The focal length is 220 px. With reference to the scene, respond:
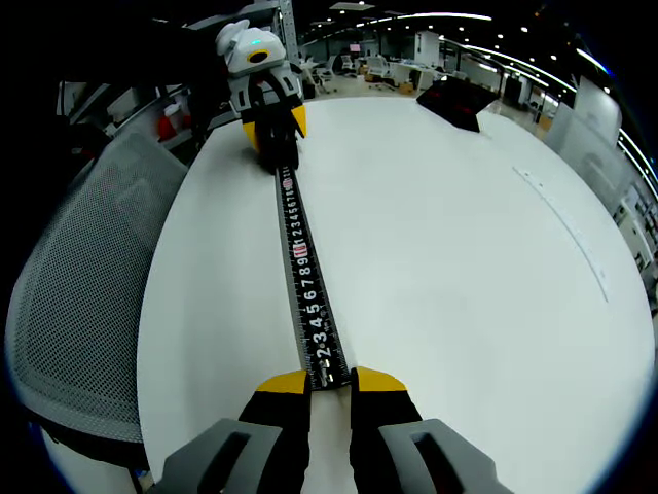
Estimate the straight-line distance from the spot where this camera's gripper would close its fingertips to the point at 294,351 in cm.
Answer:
2.9

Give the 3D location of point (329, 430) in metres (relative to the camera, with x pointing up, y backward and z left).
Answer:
(-0.103, -0.104, 0.001)

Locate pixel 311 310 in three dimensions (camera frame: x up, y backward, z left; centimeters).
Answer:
(-3.3, -14.2, 1.3)

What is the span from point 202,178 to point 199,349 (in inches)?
9.91

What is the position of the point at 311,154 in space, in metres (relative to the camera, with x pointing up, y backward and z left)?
(0.143, -0.269, 0.027)

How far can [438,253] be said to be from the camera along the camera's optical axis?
0.563 ft

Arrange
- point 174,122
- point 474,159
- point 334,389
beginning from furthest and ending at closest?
point 174,122, point 474,159, point 334,389

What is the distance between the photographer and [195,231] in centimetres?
20.3

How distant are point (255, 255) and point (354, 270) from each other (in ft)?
0.276

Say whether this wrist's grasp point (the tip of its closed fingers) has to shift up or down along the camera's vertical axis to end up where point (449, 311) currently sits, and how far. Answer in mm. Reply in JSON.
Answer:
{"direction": "up", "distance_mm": 24}

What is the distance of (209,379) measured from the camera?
4.78 inches

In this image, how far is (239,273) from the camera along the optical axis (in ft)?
0.558

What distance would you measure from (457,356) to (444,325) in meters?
0.025

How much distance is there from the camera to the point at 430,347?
0.130m

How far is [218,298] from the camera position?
158mm

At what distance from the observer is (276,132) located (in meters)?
0.235

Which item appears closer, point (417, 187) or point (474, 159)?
point (417, 187)

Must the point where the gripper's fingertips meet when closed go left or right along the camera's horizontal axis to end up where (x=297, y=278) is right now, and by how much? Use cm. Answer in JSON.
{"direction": "left", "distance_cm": 2.8}

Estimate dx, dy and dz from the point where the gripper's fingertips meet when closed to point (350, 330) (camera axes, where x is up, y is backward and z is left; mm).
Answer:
(15, -15, -9)

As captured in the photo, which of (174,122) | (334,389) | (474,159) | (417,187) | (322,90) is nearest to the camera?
(334,389)

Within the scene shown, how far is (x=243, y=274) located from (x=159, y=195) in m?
0.256

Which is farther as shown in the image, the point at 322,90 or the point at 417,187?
the point at 322,90

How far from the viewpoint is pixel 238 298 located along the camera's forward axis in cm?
15.7

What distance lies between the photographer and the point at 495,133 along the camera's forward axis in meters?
0.361

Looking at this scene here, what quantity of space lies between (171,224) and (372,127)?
1.132 ft

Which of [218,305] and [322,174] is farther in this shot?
[322,174]

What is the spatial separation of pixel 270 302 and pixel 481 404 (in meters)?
0.175
